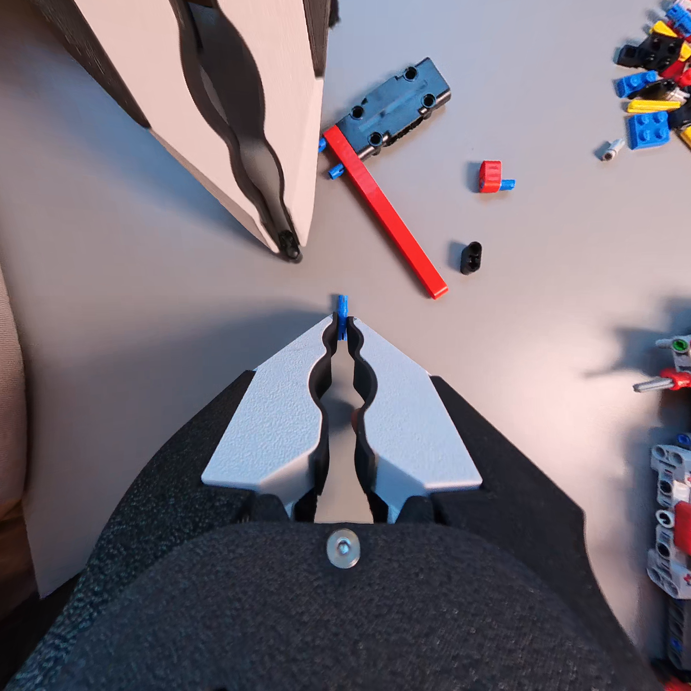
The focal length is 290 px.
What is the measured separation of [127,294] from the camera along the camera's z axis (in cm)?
15.7

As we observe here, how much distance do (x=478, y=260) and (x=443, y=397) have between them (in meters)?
0.092

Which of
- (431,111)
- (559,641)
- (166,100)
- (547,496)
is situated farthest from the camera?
(431,111)

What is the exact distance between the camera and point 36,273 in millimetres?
157

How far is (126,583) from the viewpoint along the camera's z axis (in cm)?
4.9

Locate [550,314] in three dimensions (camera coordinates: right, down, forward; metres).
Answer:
(0.109, -0.017, 0.154)

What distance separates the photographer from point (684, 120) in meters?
0.144

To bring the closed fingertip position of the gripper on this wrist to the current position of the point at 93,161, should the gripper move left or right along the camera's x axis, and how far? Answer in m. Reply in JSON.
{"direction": "left", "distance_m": 0.135}

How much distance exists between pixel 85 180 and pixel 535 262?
244 millimetres

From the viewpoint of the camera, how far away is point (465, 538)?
5.1 centimetres

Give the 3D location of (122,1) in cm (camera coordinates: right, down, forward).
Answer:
(-6.2, -9.6, 8.1)

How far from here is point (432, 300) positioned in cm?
15.5

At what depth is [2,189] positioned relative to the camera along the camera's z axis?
0.514ft

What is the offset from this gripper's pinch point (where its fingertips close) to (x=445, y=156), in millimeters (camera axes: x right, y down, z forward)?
(53, -86, 0)

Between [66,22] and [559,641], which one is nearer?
[559,641]

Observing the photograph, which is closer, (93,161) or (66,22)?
(66,22)

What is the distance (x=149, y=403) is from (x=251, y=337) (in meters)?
0.067

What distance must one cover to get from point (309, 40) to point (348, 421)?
0.152m

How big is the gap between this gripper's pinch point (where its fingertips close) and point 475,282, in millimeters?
72

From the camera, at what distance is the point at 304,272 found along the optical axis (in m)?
0.156

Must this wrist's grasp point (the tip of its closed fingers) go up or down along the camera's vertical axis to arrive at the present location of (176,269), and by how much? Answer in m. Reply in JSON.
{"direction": "up", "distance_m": 0.027}

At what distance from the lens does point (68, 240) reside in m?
0.157

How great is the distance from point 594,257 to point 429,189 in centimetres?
9.4

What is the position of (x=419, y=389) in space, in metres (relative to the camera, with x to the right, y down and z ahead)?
(0.023, 0.013, 0.089)

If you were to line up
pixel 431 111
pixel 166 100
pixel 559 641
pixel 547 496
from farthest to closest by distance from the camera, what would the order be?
1. pixel 431 111
2. pixel 166 100
3. pixel 547 496
4. pixel 559 641

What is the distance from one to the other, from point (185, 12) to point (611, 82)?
0.200 m
